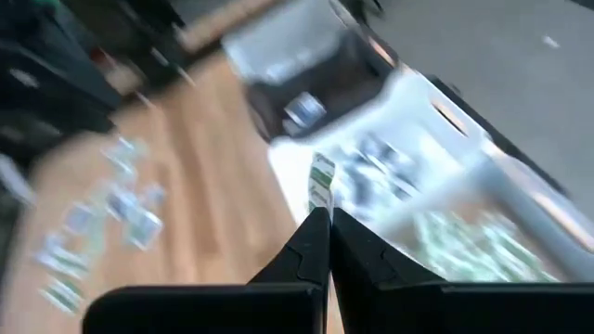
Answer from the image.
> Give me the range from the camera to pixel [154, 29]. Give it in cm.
68.9
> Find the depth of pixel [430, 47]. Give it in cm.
160.3
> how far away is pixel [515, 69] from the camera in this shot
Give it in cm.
135.3
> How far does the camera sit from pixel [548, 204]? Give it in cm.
24.0
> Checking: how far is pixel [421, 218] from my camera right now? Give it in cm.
29.0
